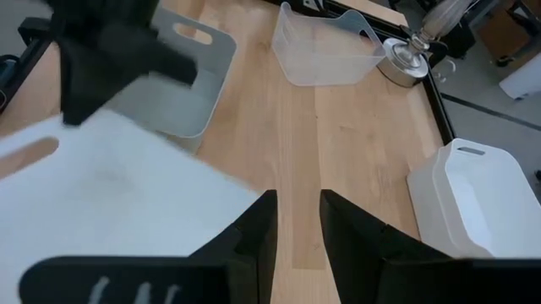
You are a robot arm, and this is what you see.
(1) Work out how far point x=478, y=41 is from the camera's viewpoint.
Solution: about 118.3 inches
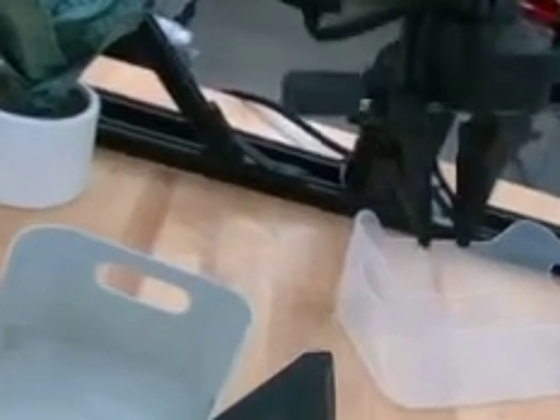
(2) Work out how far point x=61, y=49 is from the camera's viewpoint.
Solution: about 21.8 inches
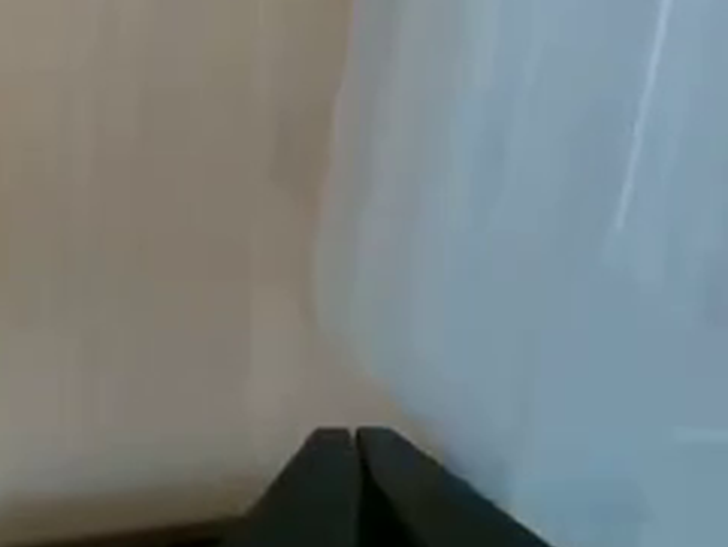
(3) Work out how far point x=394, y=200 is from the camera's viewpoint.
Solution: about 7.5 inches
